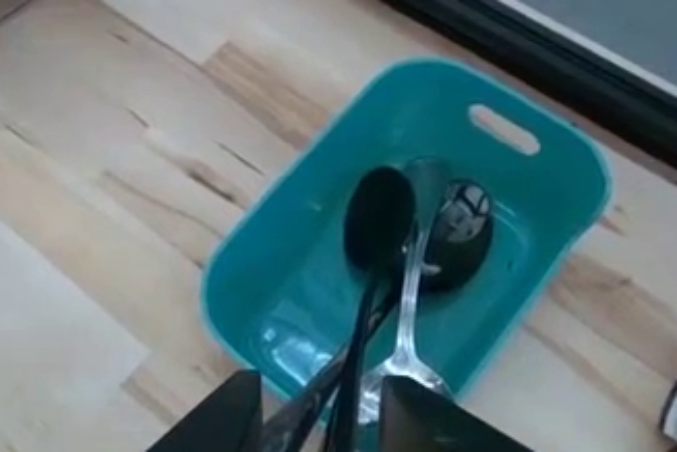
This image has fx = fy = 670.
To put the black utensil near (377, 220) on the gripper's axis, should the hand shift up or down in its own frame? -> down
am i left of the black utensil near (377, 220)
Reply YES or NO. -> YES
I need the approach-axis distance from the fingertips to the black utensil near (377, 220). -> about 19.2 cm
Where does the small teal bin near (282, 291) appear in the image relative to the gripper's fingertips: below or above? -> above
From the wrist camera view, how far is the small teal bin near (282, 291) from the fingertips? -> about 19.1 cm
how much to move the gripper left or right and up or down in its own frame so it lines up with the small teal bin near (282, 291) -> left: 0.2 cm and down: 5.1 cm
